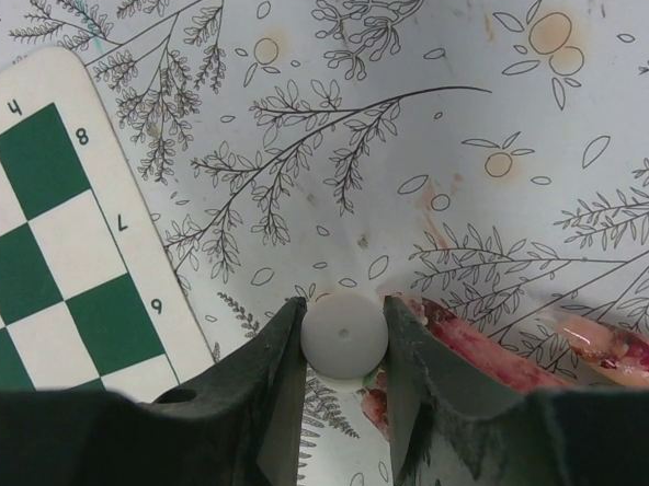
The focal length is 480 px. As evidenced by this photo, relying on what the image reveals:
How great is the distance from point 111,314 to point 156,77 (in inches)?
3.91

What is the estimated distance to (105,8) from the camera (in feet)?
0.601

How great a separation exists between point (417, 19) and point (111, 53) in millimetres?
116

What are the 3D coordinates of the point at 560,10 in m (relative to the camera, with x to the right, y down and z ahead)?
(0.072, -0.071, 0.141)

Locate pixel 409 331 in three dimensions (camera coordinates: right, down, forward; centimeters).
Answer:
(2.0, 2.1, 11.0)

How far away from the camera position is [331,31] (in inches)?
6.36

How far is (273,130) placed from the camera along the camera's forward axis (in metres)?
0.173

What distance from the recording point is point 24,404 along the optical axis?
0.034 metres

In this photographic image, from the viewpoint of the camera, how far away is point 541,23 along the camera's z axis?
144mm

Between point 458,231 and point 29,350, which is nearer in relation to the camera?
point 458,231

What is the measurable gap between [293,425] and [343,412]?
0.086 metres

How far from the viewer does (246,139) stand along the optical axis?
176 mm

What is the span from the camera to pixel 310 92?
0.167 m

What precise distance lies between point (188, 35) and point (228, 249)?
0.261 ft

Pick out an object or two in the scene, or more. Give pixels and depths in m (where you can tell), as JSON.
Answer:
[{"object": "white brush cap", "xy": [344, 338], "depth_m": 0.123}, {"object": "nails", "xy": [456, 335]}]

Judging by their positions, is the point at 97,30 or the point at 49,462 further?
the point at 97,30

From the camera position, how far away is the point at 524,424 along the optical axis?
35mm

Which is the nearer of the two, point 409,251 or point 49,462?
point 49,462
